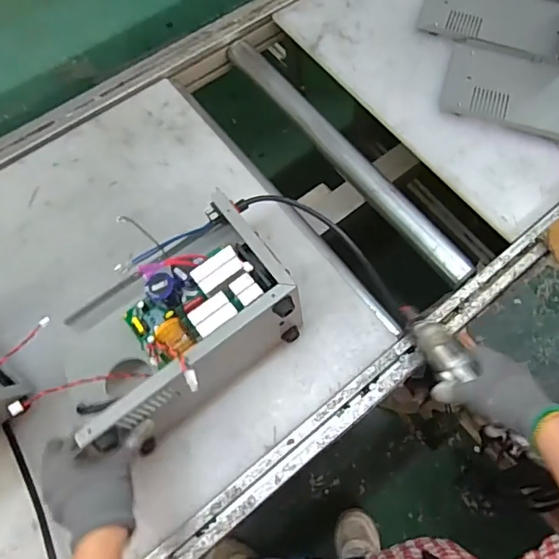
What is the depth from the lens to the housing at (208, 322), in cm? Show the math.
Edges: (74, 436), (289, 271)
Real size across the view ≈ 32.5 cm
Size in the image = √((289 - 74)² + (436 - 271)²) = 271 px
Focal length ≈ 510 px
Depth = focal length · real size / size in the image = 510 · 32.5 / 271 = 61.2 cm
